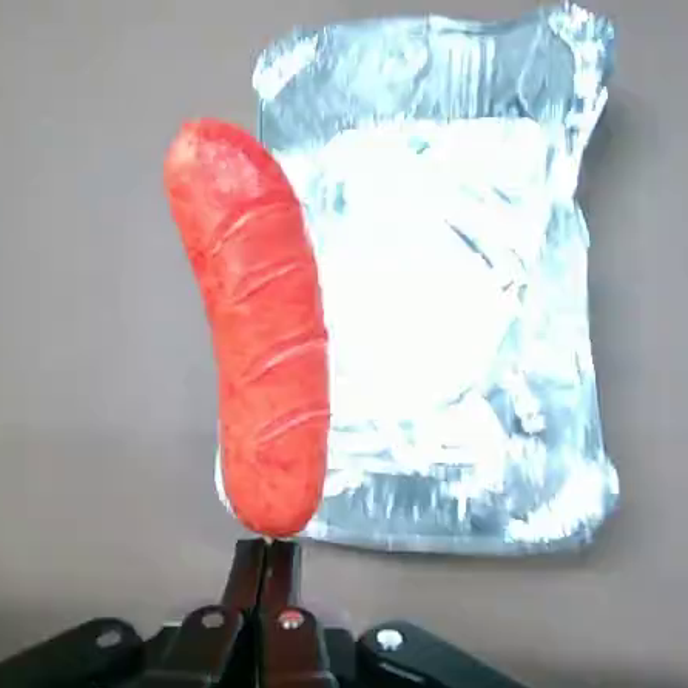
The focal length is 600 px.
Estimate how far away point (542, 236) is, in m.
0.258
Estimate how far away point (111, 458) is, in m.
0.330
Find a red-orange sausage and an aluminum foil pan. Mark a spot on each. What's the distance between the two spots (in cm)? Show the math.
Red-orange sausage: pixel (235, 207), depth ≈ 12.0 cm
Aluminum foil pan: pixel (428, 138), depth ≈ 29.0 cm
Offset in the image plane ≈ 11.2 cm
Depth offset = 29.0 - 12.0 = 17.0 cm
Distance = √(offset in the image plane² + depth offset²) = √(11.2² + 17.0²) = 20.4 cm
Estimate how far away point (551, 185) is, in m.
0.258
